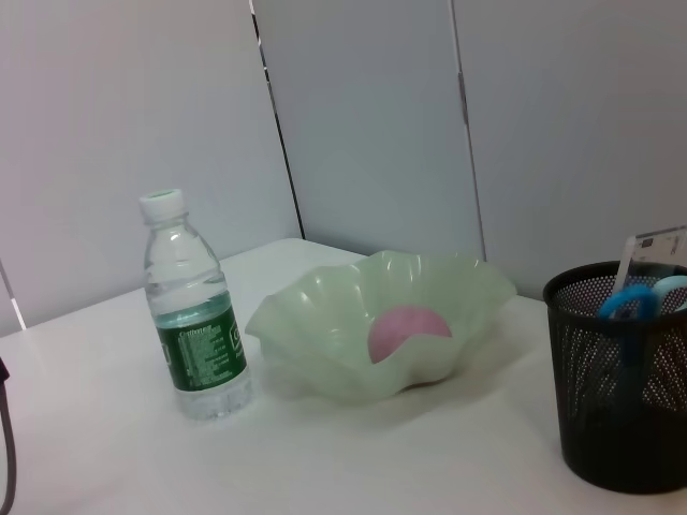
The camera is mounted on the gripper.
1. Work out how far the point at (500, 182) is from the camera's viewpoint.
60.4 centimeters
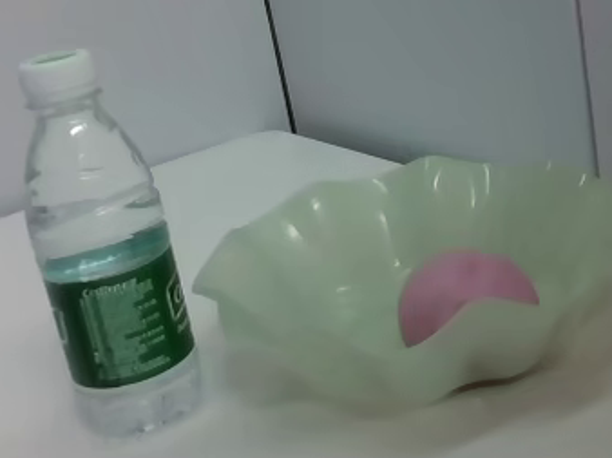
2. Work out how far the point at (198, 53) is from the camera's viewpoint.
94.2 centimeters
